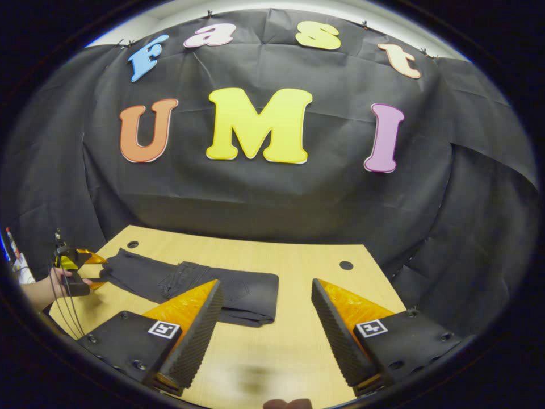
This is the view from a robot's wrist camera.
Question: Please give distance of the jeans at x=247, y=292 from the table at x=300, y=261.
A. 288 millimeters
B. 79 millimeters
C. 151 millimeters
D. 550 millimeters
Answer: A

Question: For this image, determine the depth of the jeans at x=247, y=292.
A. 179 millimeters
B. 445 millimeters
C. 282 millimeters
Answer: B

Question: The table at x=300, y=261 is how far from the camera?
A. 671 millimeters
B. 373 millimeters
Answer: A

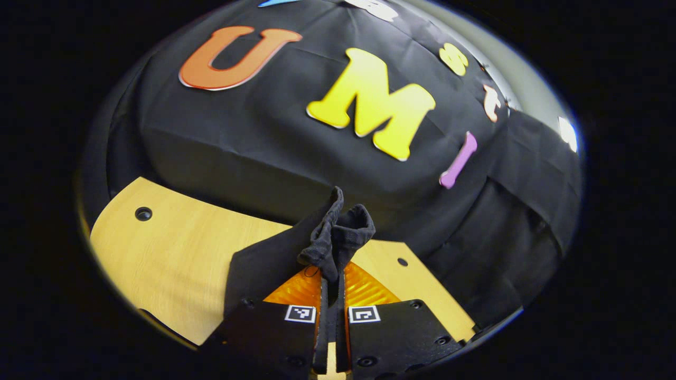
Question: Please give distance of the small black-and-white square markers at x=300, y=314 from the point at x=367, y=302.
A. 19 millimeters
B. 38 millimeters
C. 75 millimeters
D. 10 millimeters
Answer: B

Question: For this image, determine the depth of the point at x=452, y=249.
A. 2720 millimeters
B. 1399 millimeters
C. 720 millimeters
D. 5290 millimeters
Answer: C

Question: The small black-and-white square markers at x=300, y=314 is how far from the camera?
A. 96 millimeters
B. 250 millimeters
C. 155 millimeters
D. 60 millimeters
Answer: D

